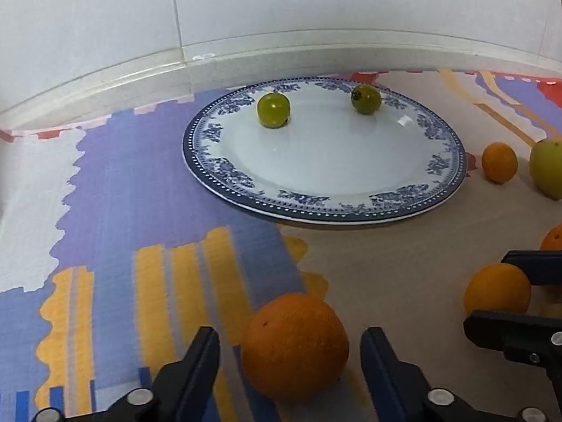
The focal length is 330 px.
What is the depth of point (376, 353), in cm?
9.6
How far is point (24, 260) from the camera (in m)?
0.174
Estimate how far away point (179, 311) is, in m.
0.152
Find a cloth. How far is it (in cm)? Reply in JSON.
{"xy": [132, 207], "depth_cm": 20.2}
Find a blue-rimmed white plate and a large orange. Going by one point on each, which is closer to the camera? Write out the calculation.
Blue-rimmed white plate: pixel (401, 202), depth ≈ 18.4 cm
Large orange: pixel (295, 354), depth ≈ 10.6 cm
Comparison: 10.6 < 18.4
Closer to the camera: large orange
